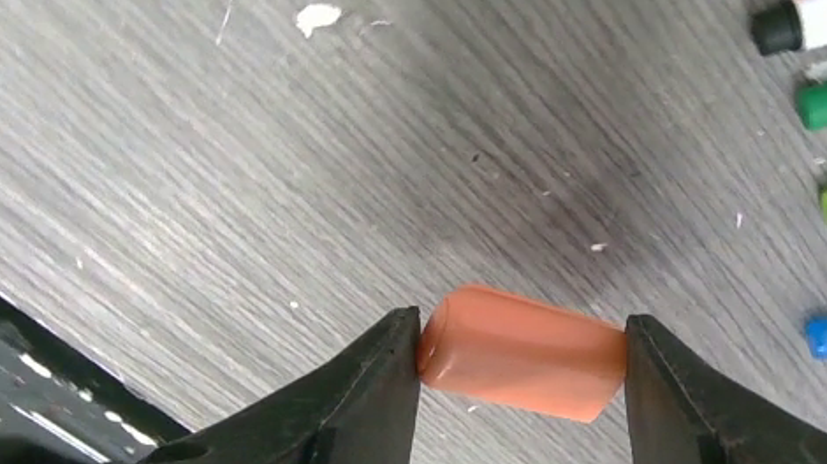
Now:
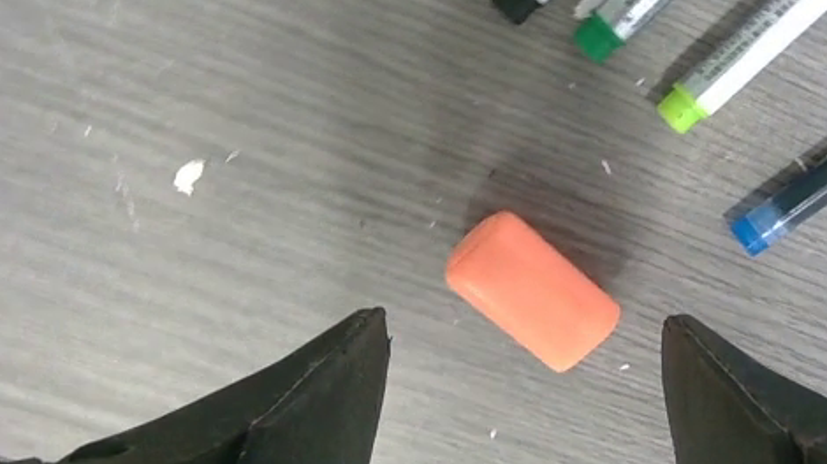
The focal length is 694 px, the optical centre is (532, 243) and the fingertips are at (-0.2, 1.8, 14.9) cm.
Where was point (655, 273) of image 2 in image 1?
[716, 332]
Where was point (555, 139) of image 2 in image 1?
[710, 172]
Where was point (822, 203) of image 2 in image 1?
out of view
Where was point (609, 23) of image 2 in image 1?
out of view
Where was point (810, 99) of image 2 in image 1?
out of view
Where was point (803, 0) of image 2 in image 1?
out of view
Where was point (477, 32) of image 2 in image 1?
[710, 36]
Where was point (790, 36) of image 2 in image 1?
out of view
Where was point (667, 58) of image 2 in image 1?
out of view
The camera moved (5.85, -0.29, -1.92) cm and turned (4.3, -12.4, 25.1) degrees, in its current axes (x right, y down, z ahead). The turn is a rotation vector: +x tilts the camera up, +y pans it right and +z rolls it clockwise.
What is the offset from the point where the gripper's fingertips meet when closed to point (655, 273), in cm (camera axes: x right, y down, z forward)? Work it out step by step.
Same point in image 1: (716, 332)
Lens distortion: small
With the camera's turn undone = (716, 332) rotated by (-4.3, 12.4, -25.1) degrees = (922, 264)
Disparity in x = 922 - 655 = 267 px
Pixels from centre = 922 - 532 = 390 px
Depth = (focal length × move right - pixels from centre × move ahead) / disparity = (694 × 5.85 - 390 × (-1.92)) / 267 = (4059.9 - (-748.8)) / 267 = 4808.7 / 267 = 18.0 cm
Right of the camera = (x - centre x) × depth / focal length = (655 - 532) × 18.0 / 694 = 3.2 cm
Down from the camera = (y - centre y) × depth / focal length = (273 - 243) × 18.0 / 694 = 0.8 cm
From the fingertips = (right, down, depth) - fingertips = (3.2, 0.8, 18.0) - (-0.2, 1.8, 14.9) = (3.4, -1.0, 3.1) cm
Would the fingertips close on that exact spot? no
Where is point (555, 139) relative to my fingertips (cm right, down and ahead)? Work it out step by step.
Same point in image 1: (710, 172)
Lens distortion: small
With the camera's turn undone = (710, 172) rotated by (-4.3, 12.4, -25.1) degrees = (834, 112)
Disparity in x = 834 - 555 = 279 px
Pixels from centre = 834 - 532 = 302 px
Depth = (focal length × move right - pixels from centre × move ahead) / disparity = (694 × 5.85 - 302 × (-1.92)) / 279 = (4059.9 - (-579.84)) / 279 = 4639.74 / 279 = 16.6 cm
Right of the camera = (x - centre x) × depth / focal length = (555 - 532) × 16.6 / 694 = 0.6 cm
Down from the camera = (y - centre y) × depth / focal length = (139 - 243) × 16.6 / 694 = -2.5 cm
From the fingertips = (right, down, depth) - fingertips = (0.6, -2.5, 16.6) - (-0.2, 1.8, 14.9) = (0.8, -4.3, 1.7) cm
Would the fingertips close on that exact spot? no
